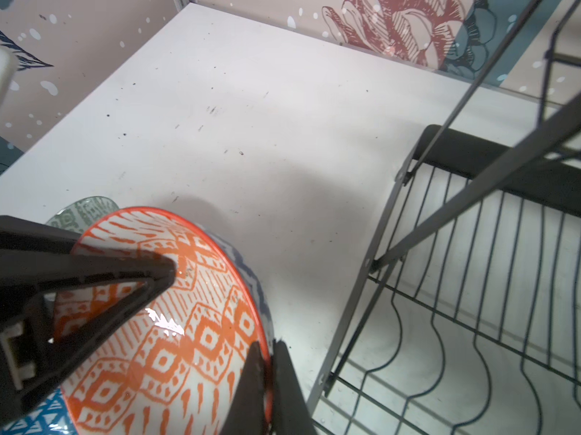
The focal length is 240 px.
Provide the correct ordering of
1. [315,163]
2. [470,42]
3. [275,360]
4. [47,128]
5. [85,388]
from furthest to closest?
[47,128] > [470,42] > [315,163] > [85,388] > [275,360]

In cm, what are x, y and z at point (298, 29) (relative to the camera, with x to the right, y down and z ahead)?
(1.3, -34.9, 48.7)

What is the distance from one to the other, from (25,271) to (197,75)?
1.387 ft

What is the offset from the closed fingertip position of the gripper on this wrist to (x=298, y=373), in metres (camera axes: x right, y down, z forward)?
(0.015, 0.092, 0.145)

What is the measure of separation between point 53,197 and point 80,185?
0.041m

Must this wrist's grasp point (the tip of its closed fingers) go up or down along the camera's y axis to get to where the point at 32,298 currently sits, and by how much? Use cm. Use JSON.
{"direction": "up", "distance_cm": 2.1}

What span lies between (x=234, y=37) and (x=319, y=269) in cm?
43.4

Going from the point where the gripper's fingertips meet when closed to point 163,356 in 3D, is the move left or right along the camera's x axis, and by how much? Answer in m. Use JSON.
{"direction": "left", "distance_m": 0.067}

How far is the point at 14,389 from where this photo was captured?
8.6 centimetres

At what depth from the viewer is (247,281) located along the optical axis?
3.49 inches

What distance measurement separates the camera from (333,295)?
10.57 inches

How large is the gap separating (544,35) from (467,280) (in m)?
0.334

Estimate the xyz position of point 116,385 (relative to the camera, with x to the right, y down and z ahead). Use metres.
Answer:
(-0.093, 0.084, 0.122)

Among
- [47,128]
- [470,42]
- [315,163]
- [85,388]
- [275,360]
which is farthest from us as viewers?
[47,128]

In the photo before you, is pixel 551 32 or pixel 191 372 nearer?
pixel 191 372

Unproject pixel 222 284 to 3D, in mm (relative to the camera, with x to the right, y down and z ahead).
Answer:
(-39, 35, 133)

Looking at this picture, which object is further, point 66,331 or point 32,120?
point 32,120

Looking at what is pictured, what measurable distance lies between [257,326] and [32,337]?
97 millimetres

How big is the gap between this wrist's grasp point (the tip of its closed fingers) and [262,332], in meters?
0.017

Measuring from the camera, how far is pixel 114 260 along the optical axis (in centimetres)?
11.2

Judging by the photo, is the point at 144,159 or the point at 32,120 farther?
the point at 32,120

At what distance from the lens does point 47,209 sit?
0.316 meters

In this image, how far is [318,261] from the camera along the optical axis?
283 millimetres

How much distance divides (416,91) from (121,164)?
1.482 feet

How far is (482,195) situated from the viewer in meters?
0.097

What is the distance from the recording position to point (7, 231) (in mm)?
95

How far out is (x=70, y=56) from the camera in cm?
41.0
